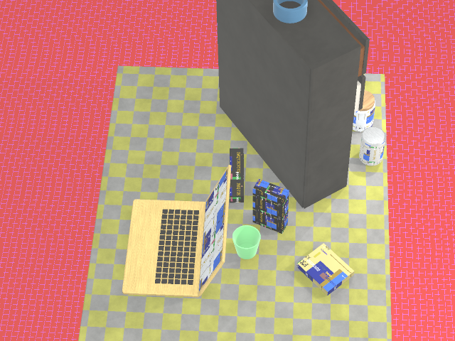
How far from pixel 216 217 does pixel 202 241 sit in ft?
0.407

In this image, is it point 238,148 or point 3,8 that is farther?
point 3,8

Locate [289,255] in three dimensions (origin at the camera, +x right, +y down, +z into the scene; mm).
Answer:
(184, 251, 3666)

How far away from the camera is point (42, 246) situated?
476.8cm

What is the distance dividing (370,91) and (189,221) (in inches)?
30.61

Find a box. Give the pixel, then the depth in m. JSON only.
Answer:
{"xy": [270, 206], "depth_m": 3.627}

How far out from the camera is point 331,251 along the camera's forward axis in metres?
3.644

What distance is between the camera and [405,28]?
17.779 feet

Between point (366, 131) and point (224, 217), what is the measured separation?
0.578 metres

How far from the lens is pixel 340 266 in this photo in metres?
3.614

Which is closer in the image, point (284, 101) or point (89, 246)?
point (284, 101)

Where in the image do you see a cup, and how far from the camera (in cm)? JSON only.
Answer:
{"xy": [246, 241], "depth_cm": 368.4}

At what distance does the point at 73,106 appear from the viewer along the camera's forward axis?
17.005 ft

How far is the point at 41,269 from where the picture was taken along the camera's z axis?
4704 mm

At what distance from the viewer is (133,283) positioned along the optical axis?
141.87 inches

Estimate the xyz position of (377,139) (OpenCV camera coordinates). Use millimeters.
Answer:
(459, -94, 3782)

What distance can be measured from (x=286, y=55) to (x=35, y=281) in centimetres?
174.5

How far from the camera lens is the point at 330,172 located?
12.134ft

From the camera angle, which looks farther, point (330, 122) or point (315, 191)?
point (315, 191)
